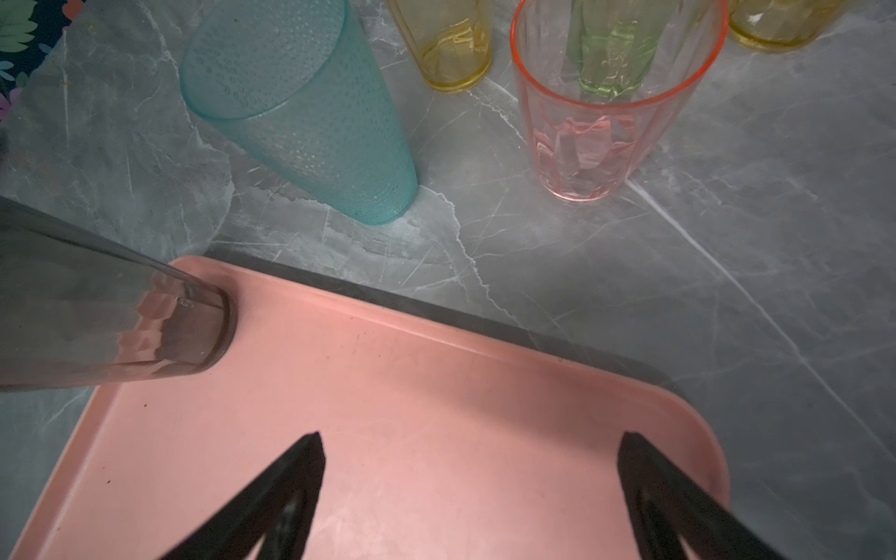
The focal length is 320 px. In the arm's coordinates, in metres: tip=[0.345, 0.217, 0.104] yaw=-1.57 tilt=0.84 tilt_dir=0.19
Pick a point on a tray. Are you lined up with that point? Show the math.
Tray: at (471, 430)
Going straight down, the gripper lands at: (498, 425)
Error right in the image ≈ -0.015 m
Error up in the image ≈ -0.002 m
Image right, in the arm's axes = (cos(yaw), sin(yaw)) = (cos(-1.57), sin(-1.57)) = (0.001, -1.000)
Image up, in the arm's axes = (-sin(yaw), cos(yaw)) = (1.000, 0.001)
Move = error right × image right + error up × image up = -0.015 × (0.001, -1.000) + (-0.002) × (1.000, 0.001) = (-0.002, 0.015) m
Goal = tip + move = (0.345, 0.217) + (-0.002, 0.015) = (0.343, 0.232) m
Length of the move = √((-0.002)² + 0.015²) = 0.015 m
Lined up (within 0.02 m)? 0.015 < 0.02, so yes
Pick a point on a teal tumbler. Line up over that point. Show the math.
Teal tumbler: at (281, 78)
Going straight down, the gripper lands at: (498, 425)
Error right in the image ≈ -0.100 m
Error up in the image ≈ 0.166 m
Image right, in the arm's axes = (cos(yaw), sin(yaw)) = (cos(-1.57), sin(-1.57)) = (0.001, -1.000)
Image up, in the arm's axes = (-sin(yaw), cos(yaw)) = (1.000, 0.001)
Move = error right × image right + error up × image up = -0.100 × (0.001, -1.000) + 0.166 × (1.000, 0.001) = (0.166, 0.100) m
Goal = tip + move = (0.345, 0.217) + (0.166, 0.100) = (0.511, 0.317) m
Length of the move = √(0.166² + 0.100²) = 0.194 m
Lined up already (within 0.02 m)? 0.194 ≥ 0.02, so no
